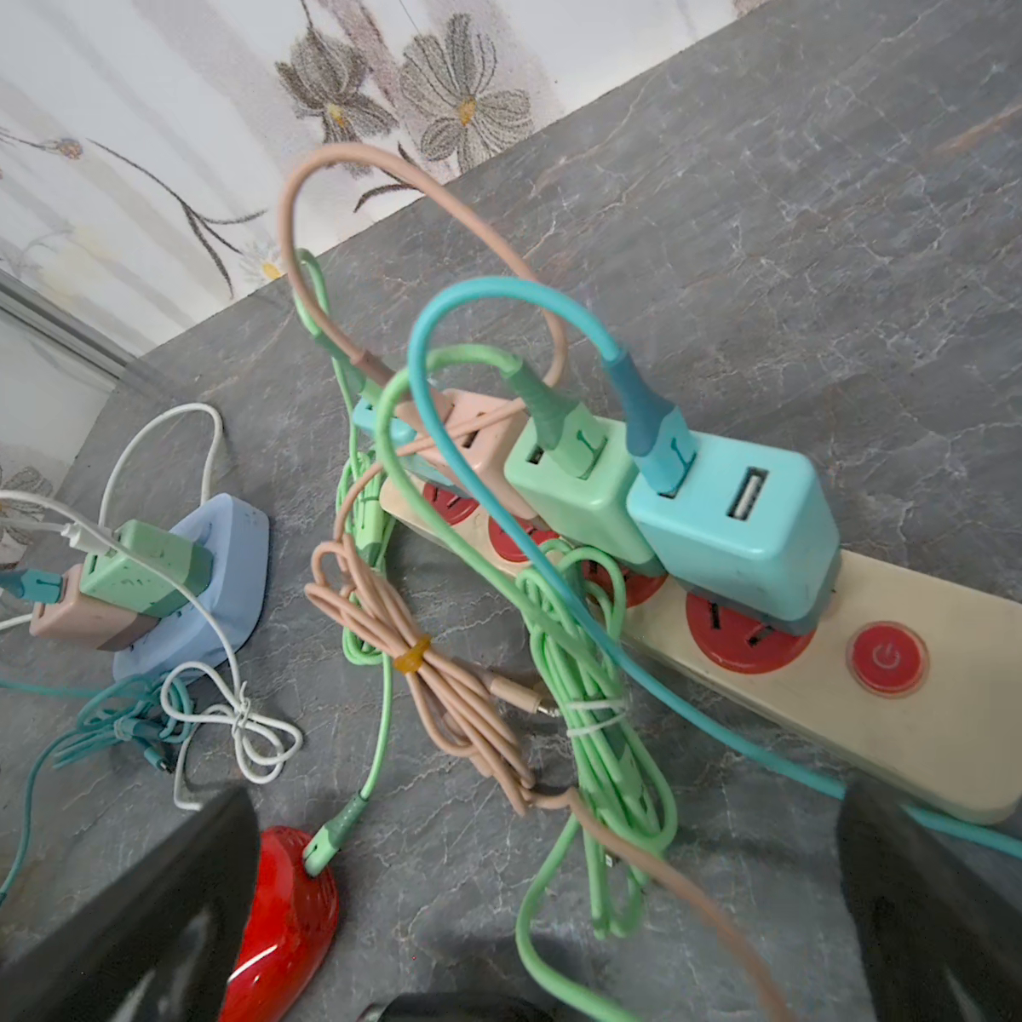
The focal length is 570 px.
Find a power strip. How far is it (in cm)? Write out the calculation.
Location: (921, 679)
Opposite edges: (808, 737), (895, 567)
Apparent size = √((895 − 808)² + (737 − 567)²) = 191 px
Real size ≈ 4.7 cm
Distance = focal length × real size ÷ apparent size = 570 × 4.7 ÷ 191 = 14.0 cm
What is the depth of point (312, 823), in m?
0.25
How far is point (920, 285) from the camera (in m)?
0.21
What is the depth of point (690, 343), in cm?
25.7
